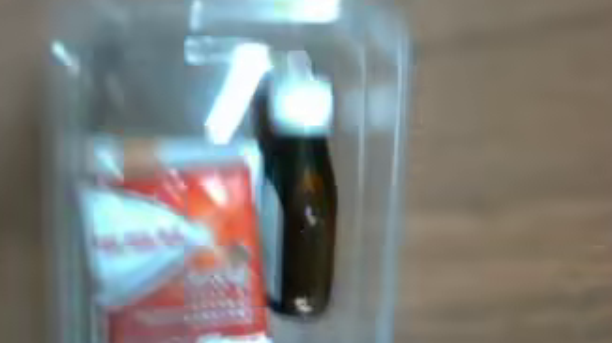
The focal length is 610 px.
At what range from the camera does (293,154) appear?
279 millimetres

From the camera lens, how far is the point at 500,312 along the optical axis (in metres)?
0.373

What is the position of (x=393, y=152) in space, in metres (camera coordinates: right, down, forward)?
(0.047, -0.009, 0.342)

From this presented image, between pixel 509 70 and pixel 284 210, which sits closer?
pixel 284 210

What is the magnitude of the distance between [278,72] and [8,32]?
0.440 feet

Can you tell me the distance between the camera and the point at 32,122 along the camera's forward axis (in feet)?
0.971

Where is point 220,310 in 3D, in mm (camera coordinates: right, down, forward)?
(-36, 58, 251)

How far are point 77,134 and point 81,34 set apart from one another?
4.9 cm

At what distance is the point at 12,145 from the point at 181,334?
0.134m

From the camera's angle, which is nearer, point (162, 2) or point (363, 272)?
point (162, 2)

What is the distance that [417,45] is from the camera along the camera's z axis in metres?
0.337

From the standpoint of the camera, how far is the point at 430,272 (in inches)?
14.10

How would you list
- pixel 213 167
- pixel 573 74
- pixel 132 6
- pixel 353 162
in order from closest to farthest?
pixel 213 167 < pixel 132 6 < pixel 353 162 < pixel 573 74

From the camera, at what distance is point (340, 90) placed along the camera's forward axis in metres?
0.330

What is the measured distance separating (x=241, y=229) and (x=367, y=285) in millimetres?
127

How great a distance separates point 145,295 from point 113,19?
0.460 feet

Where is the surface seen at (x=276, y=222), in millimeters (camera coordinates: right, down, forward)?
(-14, 23, 276)

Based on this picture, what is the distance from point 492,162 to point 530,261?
67 mm

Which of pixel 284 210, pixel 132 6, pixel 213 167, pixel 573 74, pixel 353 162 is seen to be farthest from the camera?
pixel 573 74

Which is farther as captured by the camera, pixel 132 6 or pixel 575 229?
pixel 575 229

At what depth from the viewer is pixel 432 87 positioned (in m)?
0.342

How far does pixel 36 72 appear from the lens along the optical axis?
0.963 ft

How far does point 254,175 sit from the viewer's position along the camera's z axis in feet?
0.822
